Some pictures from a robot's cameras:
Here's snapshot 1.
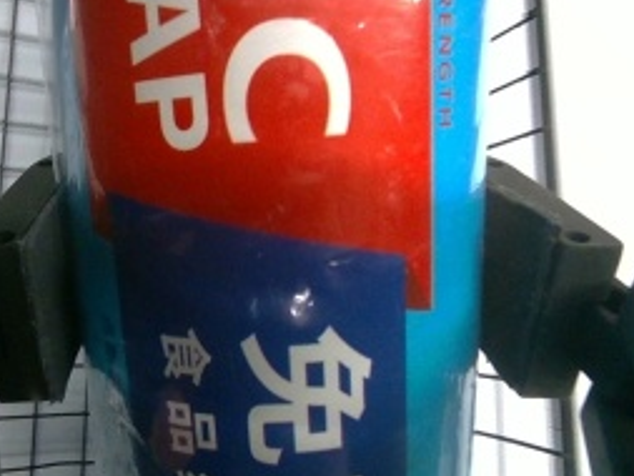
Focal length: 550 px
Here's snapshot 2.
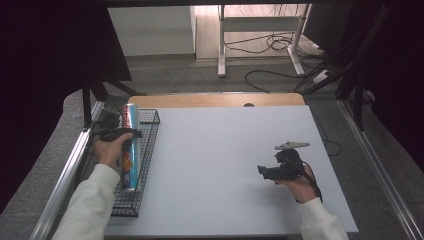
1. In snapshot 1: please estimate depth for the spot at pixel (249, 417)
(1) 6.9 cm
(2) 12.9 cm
(1)
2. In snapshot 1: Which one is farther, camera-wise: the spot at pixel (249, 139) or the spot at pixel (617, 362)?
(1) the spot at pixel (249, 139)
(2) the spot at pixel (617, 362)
(2)
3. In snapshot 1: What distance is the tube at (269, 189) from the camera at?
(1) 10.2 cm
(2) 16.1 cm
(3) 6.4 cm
(3)
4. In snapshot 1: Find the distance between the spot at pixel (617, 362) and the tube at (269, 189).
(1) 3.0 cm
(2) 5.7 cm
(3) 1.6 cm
(2)
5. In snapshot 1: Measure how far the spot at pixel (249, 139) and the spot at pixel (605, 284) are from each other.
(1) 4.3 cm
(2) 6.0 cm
(2)
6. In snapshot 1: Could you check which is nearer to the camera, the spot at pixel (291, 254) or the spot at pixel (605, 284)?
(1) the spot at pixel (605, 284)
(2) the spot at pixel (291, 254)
(2)
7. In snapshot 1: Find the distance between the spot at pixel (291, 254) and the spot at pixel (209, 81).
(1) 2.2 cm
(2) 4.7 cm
(1)
